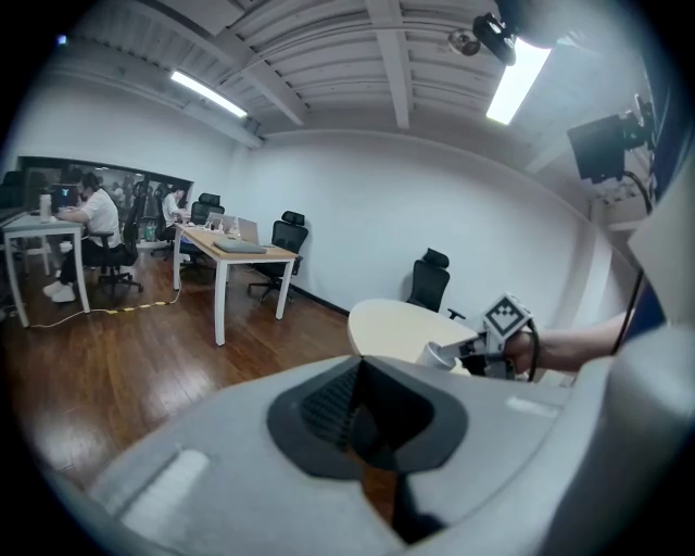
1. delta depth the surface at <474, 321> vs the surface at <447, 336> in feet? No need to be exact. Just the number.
3
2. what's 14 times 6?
84
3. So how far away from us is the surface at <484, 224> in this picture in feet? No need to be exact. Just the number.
5
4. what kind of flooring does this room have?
It's a glossy brown wood-look floor.
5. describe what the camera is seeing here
A fisheye view past a grey gripper with a dark opening, showing people working at desks, several empty chairs, and an arm at the right with a device bearing a black-and-white marker.
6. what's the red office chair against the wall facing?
There's no red office chair there; the chairs by the wall are black.
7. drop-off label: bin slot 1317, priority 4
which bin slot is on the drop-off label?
slot 1317
